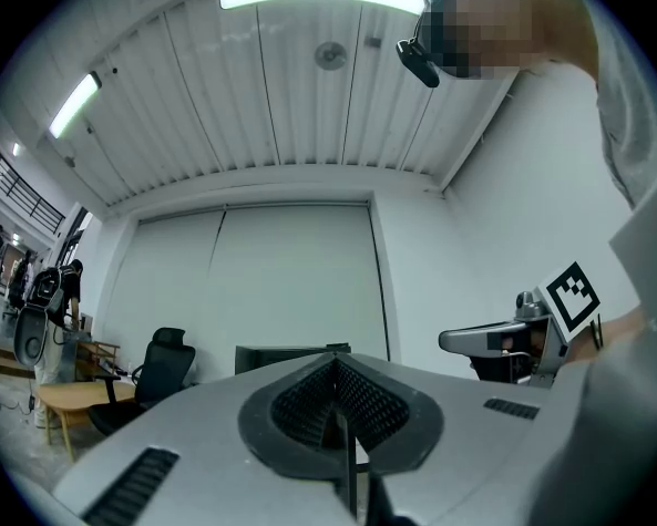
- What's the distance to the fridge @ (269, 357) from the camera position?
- 0.48 meters
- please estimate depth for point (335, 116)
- 1.34 meters
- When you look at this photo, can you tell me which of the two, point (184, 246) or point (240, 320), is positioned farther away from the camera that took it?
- Point (184, 246)
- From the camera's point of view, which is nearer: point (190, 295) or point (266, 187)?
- Point (190, 295)
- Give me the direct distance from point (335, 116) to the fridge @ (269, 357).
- 1.95 meters
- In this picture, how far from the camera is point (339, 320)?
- 1.41 meters
